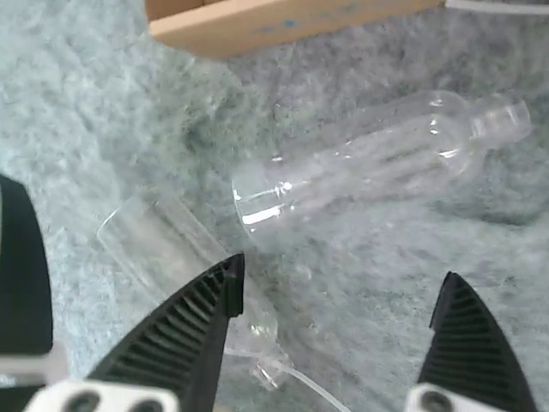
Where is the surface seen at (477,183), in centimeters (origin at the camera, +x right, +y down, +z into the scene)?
(8.5, -1.0, 16.9)

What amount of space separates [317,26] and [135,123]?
0.372ft

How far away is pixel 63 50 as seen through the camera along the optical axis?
223mm

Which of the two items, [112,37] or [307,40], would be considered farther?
[112,37]

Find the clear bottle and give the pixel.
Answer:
(369,166)

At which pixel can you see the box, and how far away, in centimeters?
(282,22), 14.8 centimeters

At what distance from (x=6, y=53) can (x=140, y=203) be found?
0.130m

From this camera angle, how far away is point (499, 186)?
167mm

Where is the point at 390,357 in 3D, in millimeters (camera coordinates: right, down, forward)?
(54, 76, 195)

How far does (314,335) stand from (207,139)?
0.386 ft

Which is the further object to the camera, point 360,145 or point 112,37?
point 112,37

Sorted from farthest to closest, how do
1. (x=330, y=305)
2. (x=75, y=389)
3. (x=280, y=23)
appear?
(x=330, y=305) > (x=280, y=23) > (x=75, y=389)

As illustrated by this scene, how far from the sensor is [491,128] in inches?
6.45

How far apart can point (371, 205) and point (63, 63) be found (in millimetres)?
192

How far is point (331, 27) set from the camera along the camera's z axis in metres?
0.169

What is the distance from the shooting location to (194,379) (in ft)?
0.269

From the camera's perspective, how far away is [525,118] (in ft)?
0.524

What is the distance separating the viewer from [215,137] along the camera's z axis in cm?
20.1

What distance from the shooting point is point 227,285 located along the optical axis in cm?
11.6
